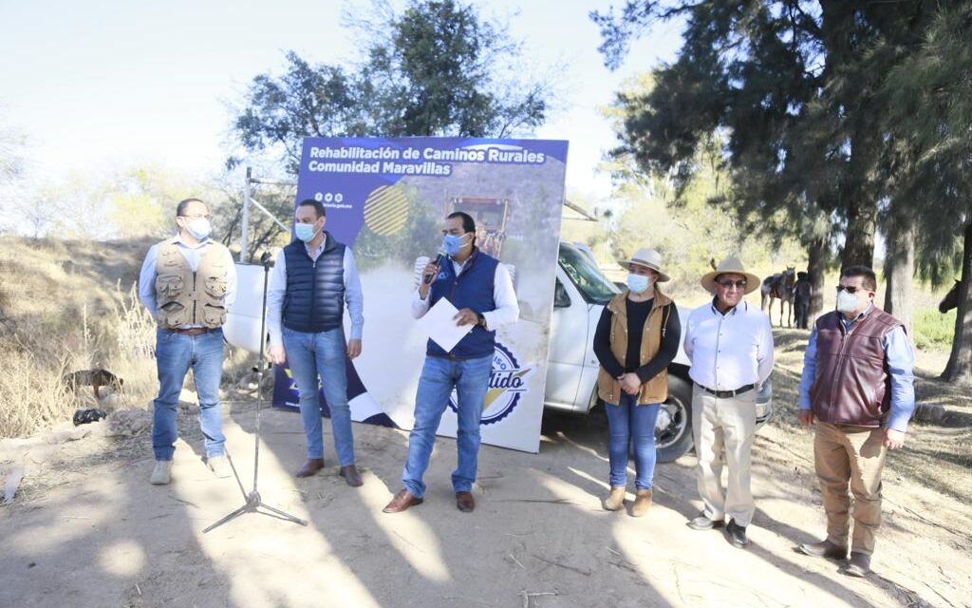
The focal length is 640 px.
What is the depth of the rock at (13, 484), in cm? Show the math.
Endpoints: (19, 465), (6, 503)
Physical size ≈ 27.4 cm
Size in pixels = √((19 − 6)² + (503 − 465)²) = 40 px
Depth = focal length × physical size ÷ size in pixels = 640 × 27.4 ÷ 40 = 438.4 cm
